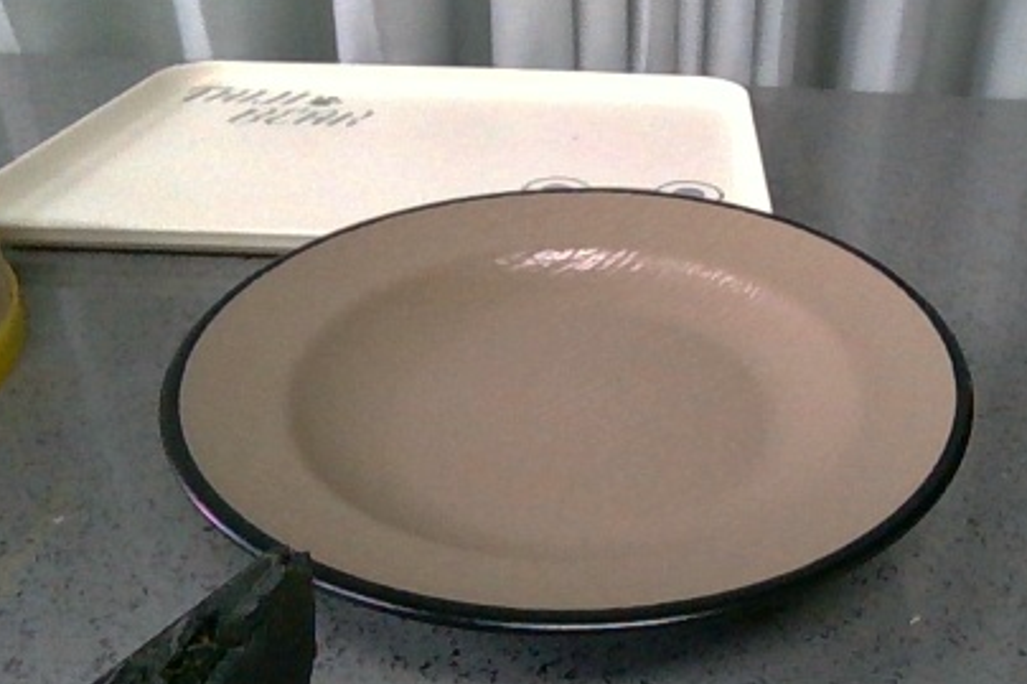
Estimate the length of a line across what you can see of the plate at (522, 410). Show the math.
Real size ≈ 21.3 cm
Edge pixels: (163, 410), (969, 410)
Size in pixels = 969 − 163 = 806 px
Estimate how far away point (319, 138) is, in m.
0.600
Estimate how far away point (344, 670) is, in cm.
25.0
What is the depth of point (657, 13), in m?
0.678
